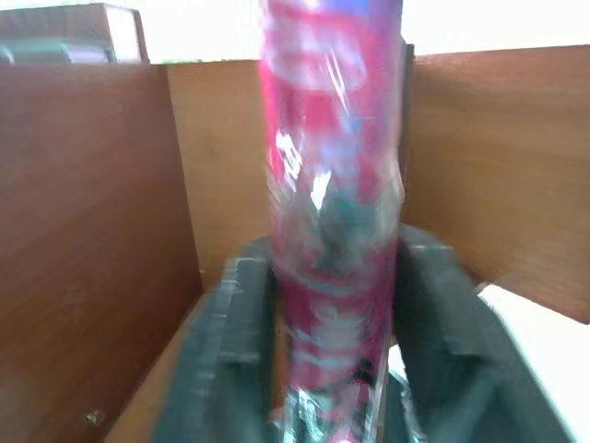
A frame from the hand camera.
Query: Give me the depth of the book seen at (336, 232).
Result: 6.8 cm
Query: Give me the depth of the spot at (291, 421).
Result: 9.0 cm
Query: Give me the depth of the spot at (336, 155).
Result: 6.3 cm
